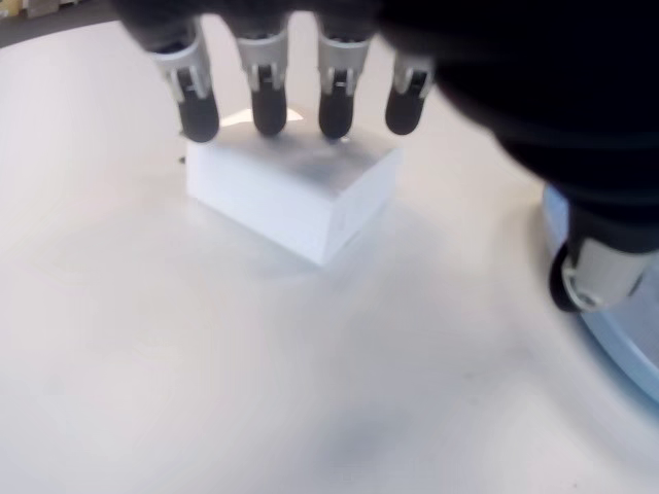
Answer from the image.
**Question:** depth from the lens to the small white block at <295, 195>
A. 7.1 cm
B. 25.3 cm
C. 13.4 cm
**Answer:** C

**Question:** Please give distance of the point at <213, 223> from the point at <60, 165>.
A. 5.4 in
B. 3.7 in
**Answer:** B

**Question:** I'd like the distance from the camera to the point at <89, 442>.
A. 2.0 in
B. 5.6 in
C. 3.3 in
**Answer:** C

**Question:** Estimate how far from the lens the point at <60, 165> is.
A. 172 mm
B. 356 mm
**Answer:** A

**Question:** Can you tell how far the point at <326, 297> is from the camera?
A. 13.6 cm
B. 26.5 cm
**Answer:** A

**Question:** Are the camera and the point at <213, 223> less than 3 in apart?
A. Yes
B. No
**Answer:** B

